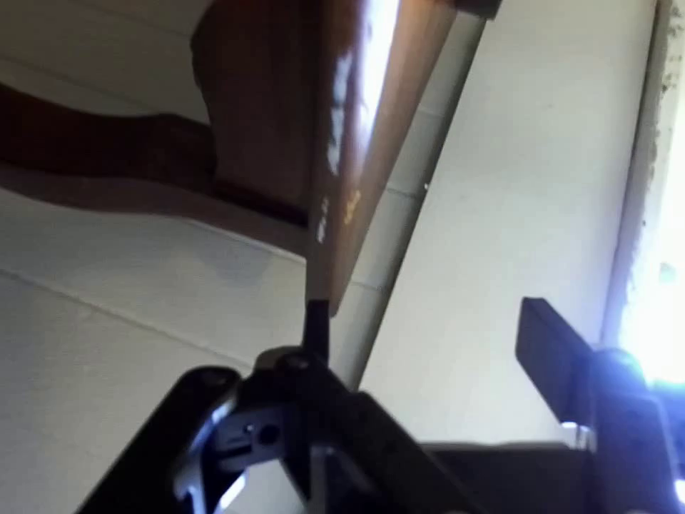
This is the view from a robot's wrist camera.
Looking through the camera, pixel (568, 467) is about 9.2 cm away.
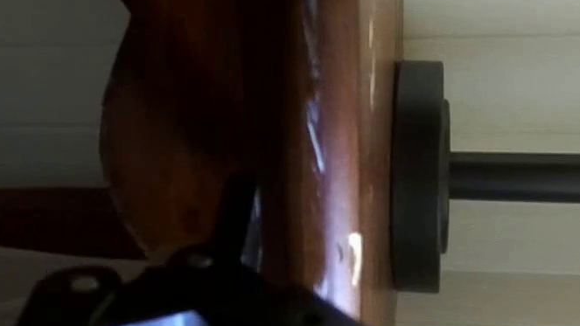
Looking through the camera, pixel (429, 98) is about 35.2 cm away.
